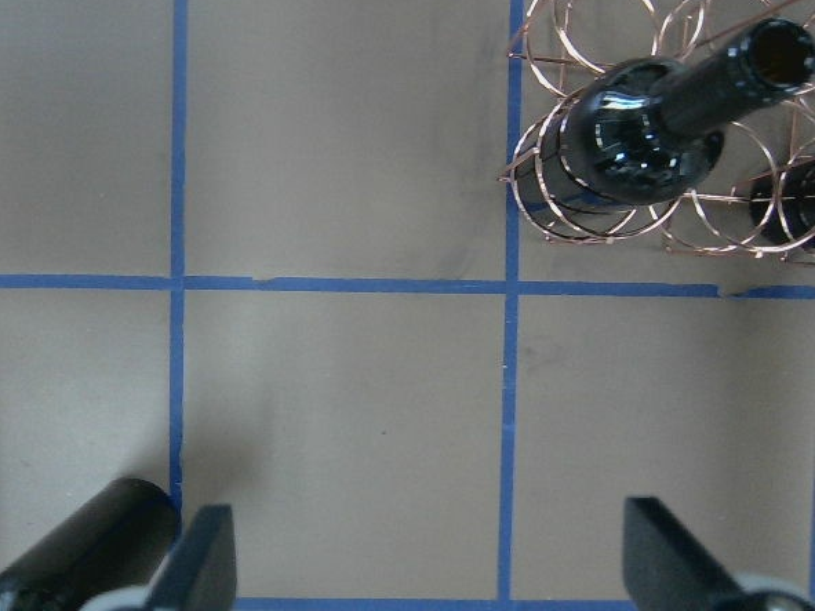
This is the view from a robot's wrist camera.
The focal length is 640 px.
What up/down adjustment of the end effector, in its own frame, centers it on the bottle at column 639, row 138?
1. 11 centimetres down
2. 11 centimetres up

2

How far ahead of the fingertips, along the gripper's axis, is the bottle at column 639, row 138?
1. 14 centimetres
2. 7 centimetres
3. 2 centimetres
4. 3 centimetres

1

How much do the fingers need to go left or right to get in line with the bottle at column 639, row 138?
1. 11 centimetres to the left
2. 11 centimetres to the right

2

